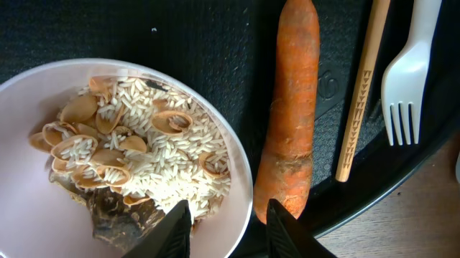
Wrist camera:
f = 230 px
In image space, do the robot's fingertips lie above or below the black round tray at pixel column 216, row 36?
below

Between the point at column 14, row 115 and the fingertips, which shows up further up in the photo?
the point at column 14, row 115

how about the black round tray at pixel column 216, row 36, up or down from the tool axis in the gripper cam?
up

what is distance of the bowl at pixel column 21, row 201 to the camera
4.4 in

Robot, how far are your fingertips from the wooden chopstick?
4.0 in

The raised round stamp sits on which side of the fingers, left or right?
right

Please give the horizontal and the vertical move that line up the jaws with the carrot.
1.2 in to the right, 0.9 in up

